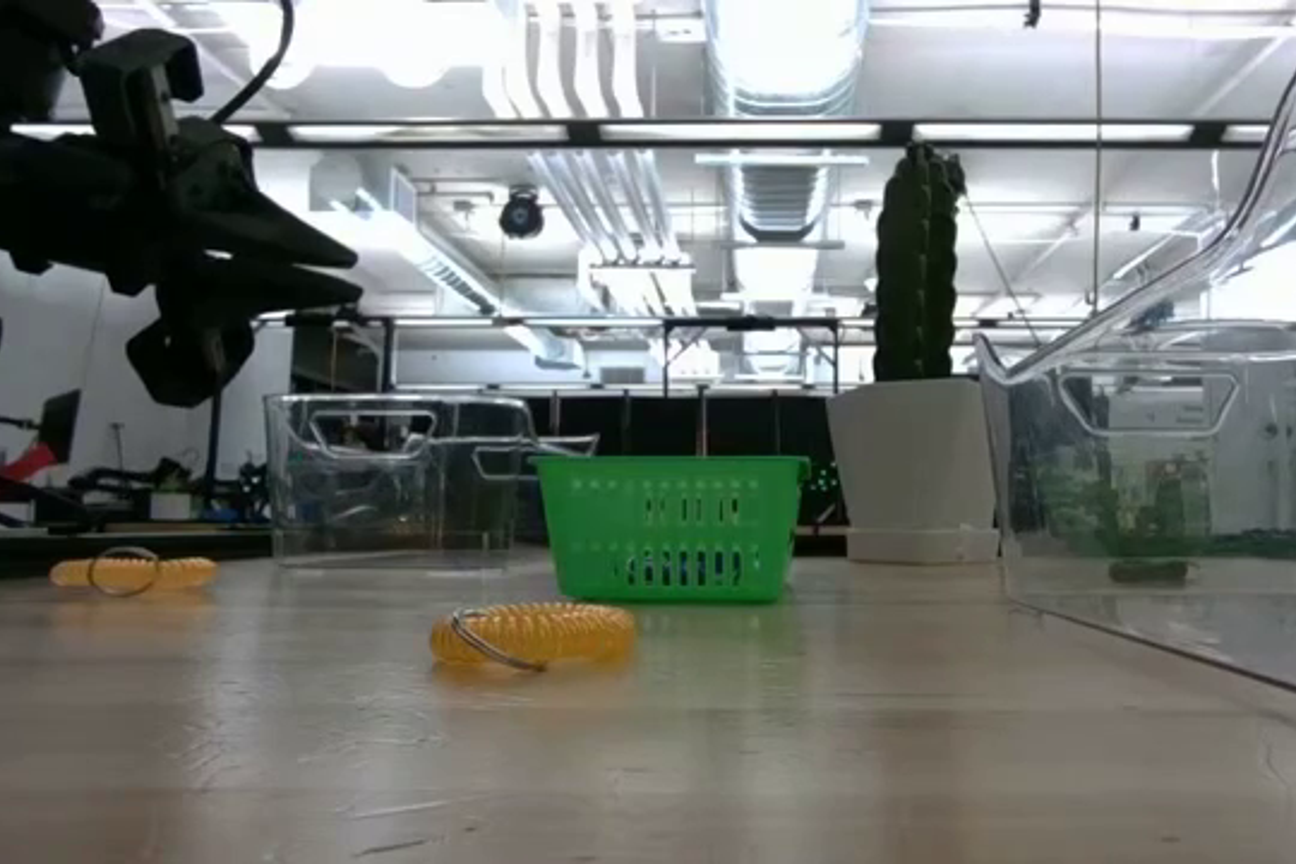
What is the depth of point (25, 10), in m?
0.37
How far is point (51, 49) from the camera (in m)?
0.38
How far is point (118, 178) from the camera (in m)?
0.37
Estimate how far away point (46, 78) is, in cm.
37.9
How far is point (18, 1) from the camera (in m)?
0.36
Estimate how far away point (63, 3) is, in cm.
37.9
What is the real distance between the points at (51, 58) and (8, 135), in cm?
4.5
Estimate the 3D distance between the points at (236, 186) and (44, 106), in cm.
10.7
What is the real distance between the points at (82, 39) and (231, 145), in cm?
7.5
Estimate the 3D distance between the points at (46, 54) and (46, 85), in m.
0.01
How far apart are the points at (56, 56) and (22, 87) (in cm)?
2.3
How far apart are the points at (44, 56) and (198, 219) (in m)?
0.12
